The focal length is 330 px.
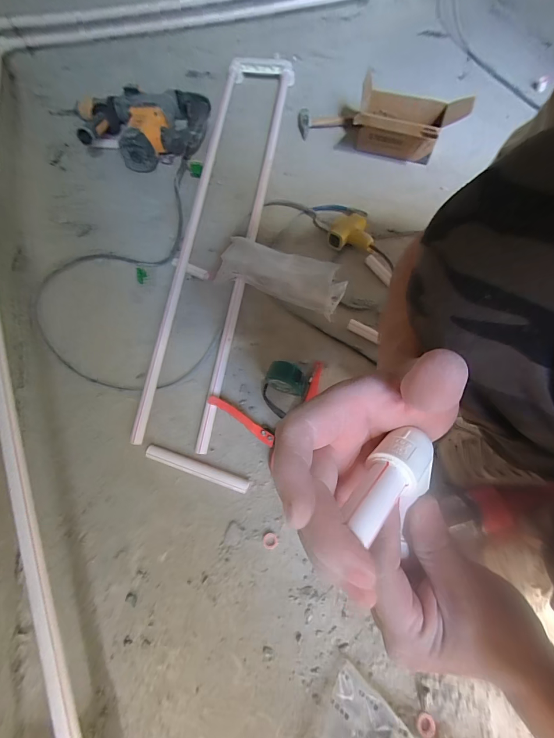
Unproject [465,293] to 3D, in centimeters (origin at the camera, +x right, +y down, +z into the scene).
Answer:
(9.4, -3.8, 16.6)

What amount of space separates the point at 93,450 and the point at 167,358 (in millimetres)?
195

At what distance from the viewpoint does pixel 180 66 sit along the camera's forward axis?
1008mm

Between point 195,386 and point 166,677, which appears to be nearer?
point 166,677

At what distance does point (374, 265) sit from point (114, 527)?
0.65m

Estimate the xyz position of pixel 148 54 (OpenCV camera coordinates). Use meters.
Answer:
(-0.375, -0.917, 0.969)

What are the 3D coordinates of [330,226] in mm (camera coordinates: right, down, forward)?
(115, -305, 714)

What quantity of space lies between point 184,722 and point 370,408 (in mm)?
491

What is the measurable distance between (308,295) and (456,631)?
53.6 cm

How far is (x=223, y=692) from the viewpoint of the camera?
41.7 cm

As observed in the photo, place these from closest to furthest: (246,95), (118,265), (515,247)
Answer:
(515,247), (118,265), (246,95)

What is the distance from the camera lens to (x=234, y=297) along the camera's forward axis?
65.1 cm

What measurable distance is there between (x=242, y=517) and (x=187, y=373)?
0.853 ft

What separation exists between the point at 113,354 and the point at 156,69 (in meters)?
0.95

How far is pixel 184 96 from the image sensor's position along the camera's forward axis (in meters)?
0.88

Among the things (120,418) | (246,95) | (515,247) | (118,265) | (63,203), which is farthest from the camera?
(246,95)

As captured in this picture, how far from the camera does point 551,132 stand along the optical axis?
0.16m

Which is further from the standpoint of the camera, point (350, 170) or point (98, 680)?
point (350, 170)

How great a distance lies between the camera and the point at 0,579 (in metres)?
0.40

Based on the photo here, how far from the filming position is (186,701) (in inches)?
16.29

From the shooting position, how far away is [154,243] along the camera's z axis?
75.4cm

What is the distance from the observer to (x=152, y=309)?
0.69 m

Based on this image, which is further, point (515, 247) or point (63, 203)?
point (63, 203)
